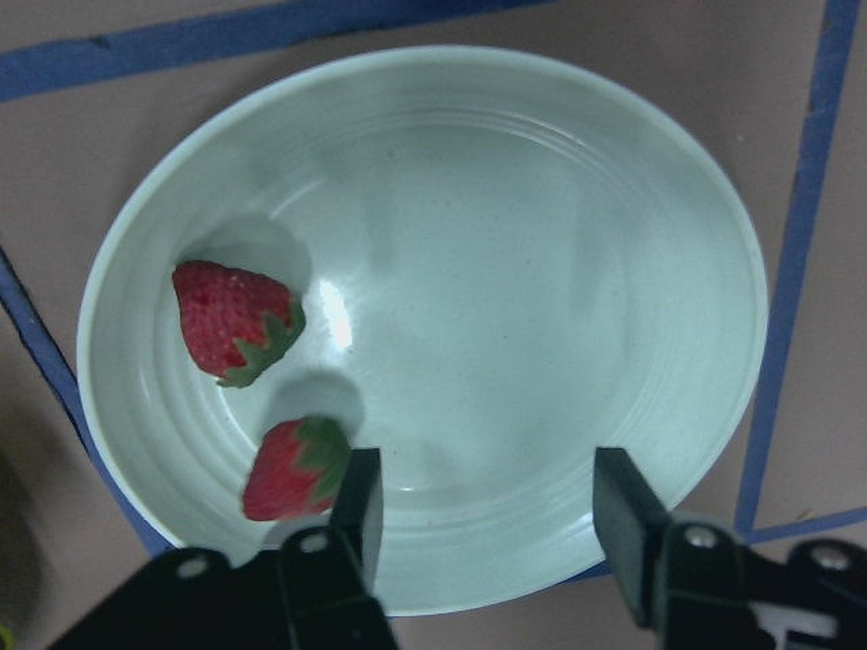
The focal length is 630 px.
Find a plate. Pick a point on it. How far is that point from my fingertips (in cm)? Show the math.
Where the fingertips would meet: at (489, 477), depth ≈ 15.9 cm
Plate: at (522, 260), depth ≈ 18.7 cm
Forward = object depth - fingertip depth = 18.7 - 15.9 = 2.8 cm
Right of the fingertips ≈ 1.1 cm
Down from the fingertips ≈ -5.7 cm
Distance = sqrt(forward^2 + right^2 + down^2) = sqrt(2.8^2 + 1.1^2 + (-5.7)^2) = 6.4 cm
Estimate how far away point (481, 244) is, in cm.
18.2
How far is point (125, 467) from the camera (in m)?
0.185
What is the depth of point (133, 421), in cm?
18.4
